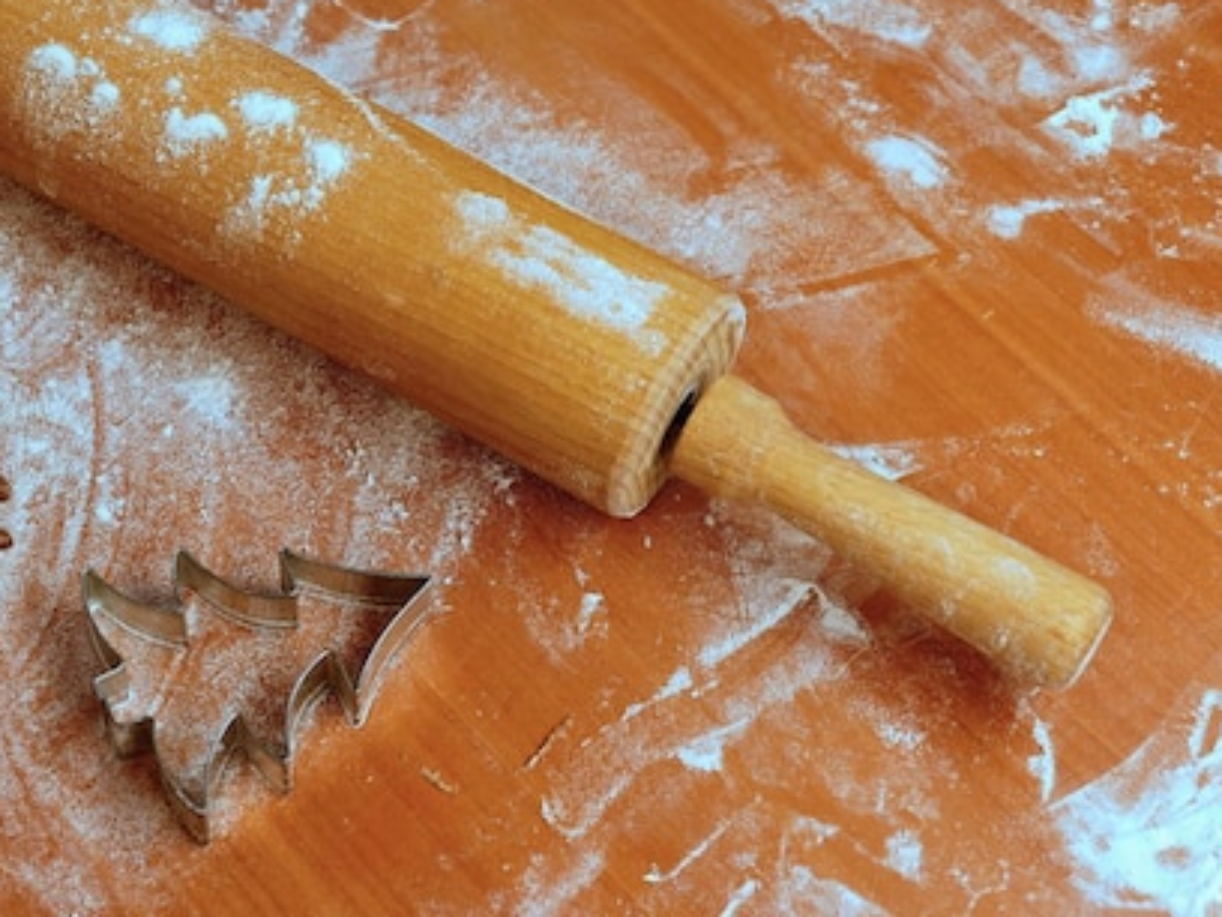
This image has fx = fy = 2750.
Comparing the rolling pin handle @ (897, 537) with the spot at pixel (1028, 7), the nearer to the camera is the rolling pin handle @ (897, 537).
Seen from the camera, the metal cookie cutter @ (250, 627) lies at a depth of 0.67m.
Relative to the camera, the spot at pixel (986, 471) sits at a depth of 0.69m.
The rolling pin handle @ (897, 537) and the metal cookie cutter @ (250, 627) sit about 0.16m from each other.
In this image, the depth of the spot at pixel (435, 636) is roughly 0.67m.
